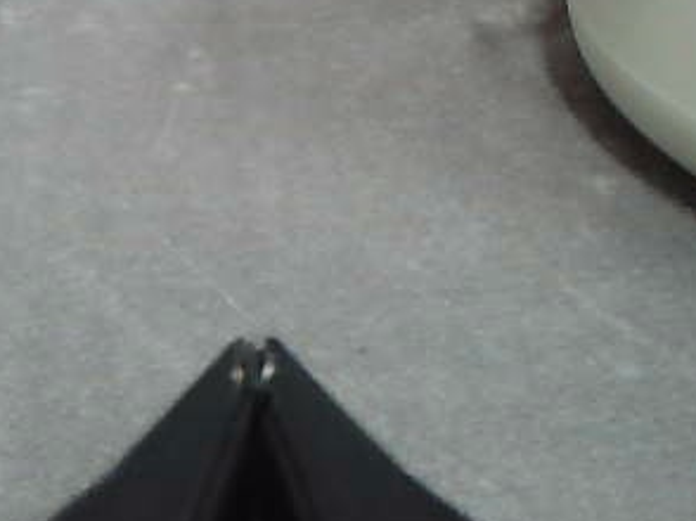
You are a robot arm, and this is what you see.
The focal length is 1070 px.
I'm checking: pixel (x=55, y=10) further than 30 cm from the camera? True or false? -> true
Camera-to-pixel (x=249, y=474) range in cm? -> The depth is 11.3 cm.
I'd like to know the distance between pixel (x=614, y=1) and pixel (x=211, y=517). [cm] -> Somewhere around 27.8 cm.
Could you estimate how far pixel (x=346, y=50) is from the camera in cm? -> Close to 40.0 cm.
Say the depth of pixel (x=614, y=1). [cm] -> About 33.4 cm from the camera.
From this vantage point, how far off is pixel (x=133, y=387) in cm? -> Close to 26.8 cm.
